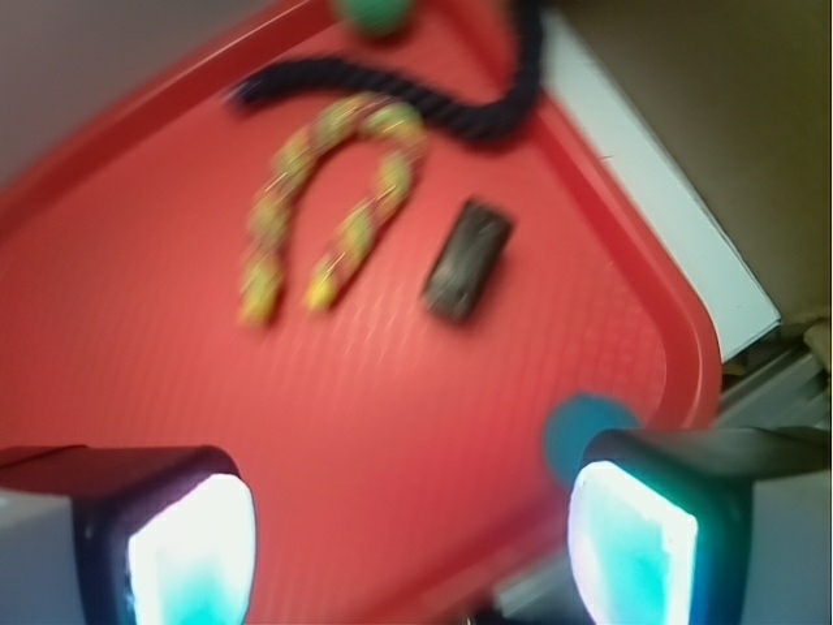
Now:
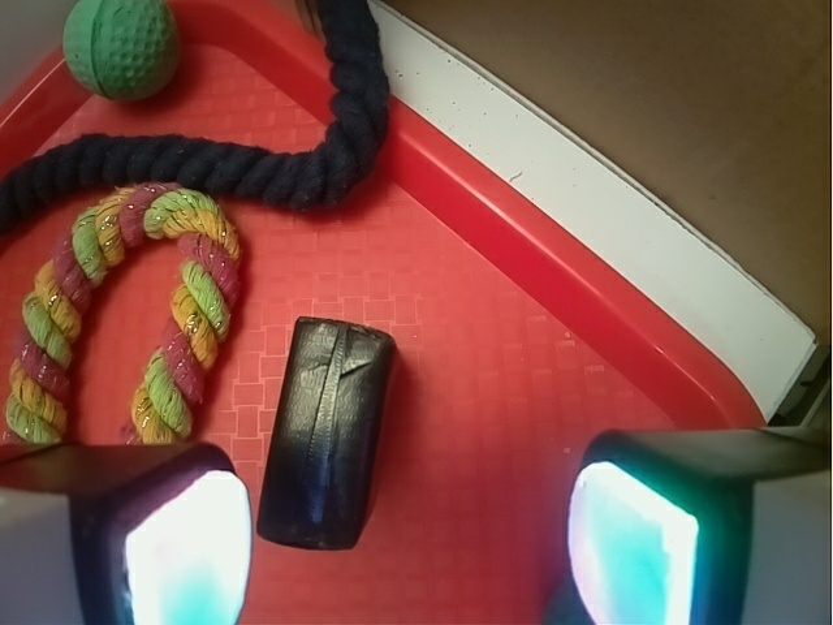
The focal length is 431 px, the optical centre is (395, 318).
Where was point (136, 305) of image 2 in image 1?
[345, 173]
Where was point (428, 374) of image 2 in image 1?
[516, 262]
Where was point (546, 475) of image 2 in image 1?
[569, 340]
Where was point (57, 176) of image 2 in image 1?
[314, 76]
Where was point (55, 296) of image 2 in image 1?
[304, 152]
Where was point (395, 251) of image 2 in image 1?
[517, 183]
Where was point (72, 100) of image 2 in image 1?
[323, 23]
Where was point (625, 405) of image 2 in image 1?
[632, 316]
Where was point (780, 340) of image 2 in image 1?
[751, 312]
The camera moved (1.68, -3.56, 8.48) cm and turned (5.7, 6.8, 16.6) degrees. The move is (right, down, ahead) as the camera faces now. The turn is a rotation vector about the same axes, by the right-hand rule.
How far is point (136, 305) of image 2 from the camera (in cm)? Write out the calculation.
Same point in image 1: (345, 173)
Lens distortion: small
Without the rotation = (345, 173) rotated by (-5.7, -6.8, -16.6) degrees = (261, 243)
Disparity in x = 261 - 136 = 125 px
Pixels from centre = 261 - 395 = -134 px
Depth = (focal length · move right - pixels from centre · move ahead) / disparity = (431 · 1.68 - (-134) · 8.48) / 125 = (724.08 - (-1136.32)) / 125 = 1860.4 / 125 = 14.9 cm
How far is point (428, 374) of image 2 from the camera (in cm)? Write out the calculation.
Same point in image 1: (516, 262)
Lens distortion: small
Without the rotation = (516, 262) rotated by (-5.7, -6.8, -16.6) degrees = (448, 282)
Disparity in y = 282 - 374 = -92 px
Pixels from centre = 282 - 318 = -36 px
Depth = (focal length · move down - pixels from centre · move ahead) / disparity = (431 · (-3.56) - (-36) · 8.48) / (-92) = (-1534.36 - (-305.28)) / (-92) = -1229.08 / (-92) = 13.4 cm
